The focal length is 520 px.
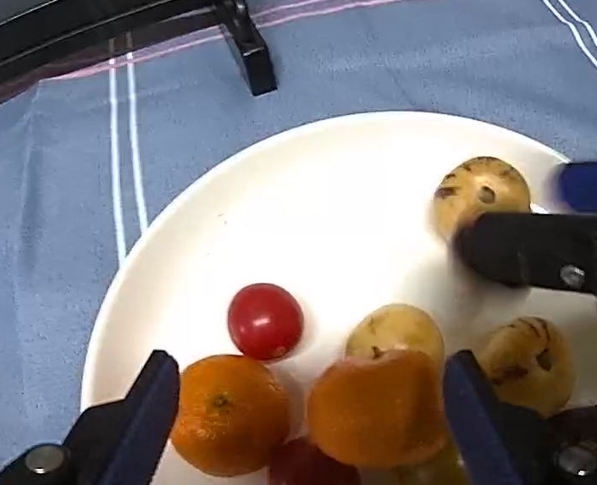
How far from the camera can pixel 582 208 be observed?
0.154 m

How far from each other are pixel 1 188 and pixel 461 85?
0.284 m

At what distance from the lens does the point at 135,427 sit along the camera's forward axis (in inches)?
3.62

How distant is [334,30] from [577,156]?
0.174m

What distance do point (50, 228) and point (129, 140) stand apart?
0.238 ft

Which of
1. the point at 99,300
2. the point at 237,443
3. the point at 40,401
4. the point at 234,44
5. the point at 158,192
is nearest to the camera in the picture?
the point at 237,443

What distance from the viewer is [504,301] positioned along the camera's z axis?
21.7cm

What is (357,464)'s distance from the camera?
0.148 metres

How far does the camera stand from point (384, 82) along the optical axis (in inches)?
11.71

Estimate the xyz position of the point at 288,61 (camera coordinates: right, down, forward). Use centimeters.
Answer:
(-0.7, -11.5, 31.8)

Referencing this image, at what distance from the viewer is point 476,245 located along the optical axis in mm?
135

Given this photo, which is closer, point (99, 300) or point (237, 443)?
point (237, 443)

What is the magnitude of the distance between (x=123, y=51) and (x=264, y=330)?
0.251m

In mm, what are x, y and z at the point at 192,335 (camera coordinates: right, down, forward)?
(-45, 39, 214)

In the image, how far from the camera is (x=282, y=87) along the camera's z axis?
0.309m

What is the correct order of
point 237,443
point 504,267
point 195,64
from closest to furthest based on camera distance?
point 504,267
point 237,443
point 195,64

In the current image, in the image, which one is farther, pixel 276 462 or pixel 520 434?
pixel 276 462

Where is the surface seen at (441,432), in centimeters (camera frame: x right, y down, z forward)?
(4.5, 6.0, 15.2)

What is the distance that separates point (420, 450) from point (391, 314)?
5.4 cm

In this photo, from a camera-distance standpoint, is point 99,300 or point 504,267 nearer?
point 504,267

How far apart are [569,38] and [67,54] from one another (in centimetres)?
34.0

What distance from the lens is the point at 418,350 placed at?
0.584 ft

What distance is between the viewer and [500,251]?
0.418 feet
